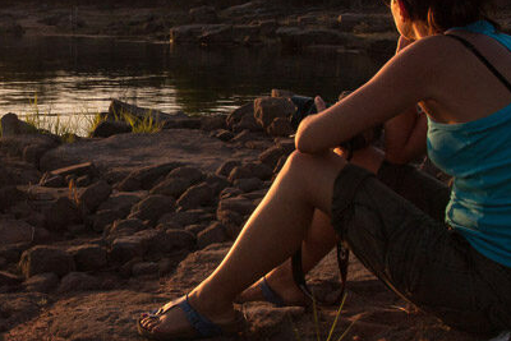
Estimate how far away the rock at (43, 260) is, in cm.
319.5
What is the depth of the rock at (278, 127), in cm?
646.5
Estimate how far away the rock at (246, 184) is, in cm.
438.7
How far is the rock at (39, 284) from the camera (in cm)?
305.5
